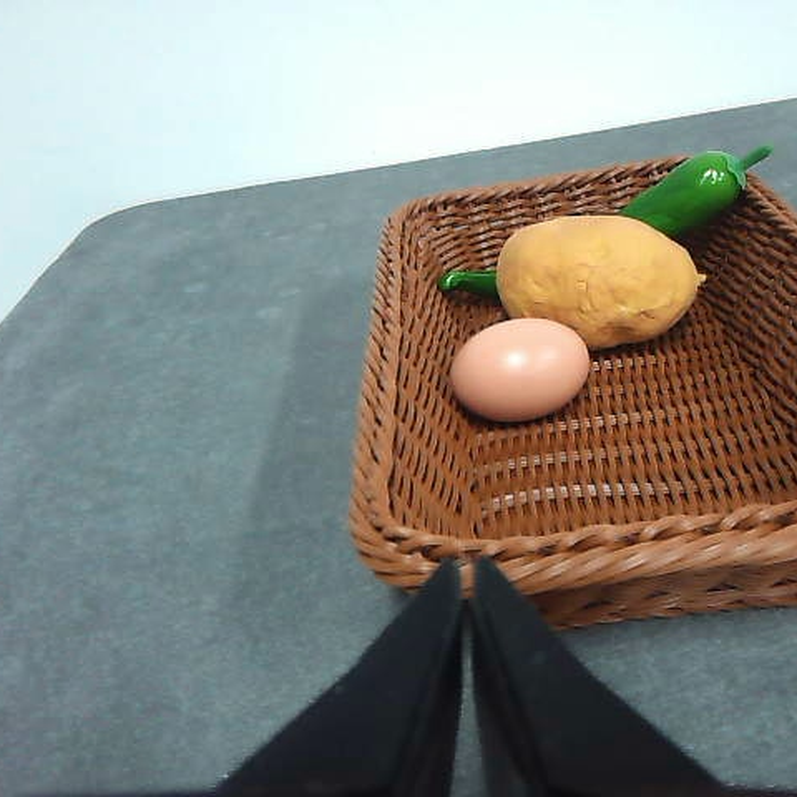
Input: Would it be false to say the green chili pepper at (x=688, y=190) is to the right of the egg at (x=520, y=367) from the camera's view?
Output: no
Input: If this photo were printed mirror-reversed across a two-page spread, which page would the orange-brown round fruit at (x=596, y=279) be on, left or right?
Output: left
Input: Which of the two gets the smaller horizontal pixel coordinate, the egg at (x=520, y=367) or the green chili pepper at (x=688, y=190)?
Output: the egg
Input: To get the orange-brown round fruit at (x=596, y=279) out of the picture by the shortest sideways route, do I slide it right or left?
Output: right
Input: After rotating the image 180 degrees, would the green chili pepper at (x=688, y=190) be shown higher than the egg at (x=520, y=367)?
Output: no
